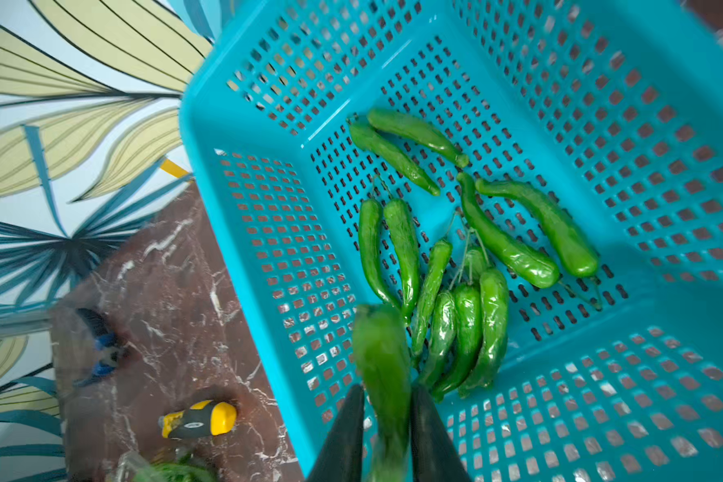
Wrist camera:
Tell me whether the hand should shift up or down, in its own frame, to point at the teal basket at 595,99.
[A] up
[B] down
[A]
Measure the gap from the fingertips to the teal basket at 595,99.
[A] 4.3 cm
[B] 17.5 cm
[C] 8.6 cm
[B]
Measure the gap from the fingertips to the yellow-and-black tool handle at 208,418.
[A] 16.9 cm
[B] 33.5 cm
[B]
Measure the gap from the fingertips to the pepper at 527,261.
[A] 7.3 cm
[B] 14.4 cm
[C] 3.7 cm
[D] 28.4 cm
[B]
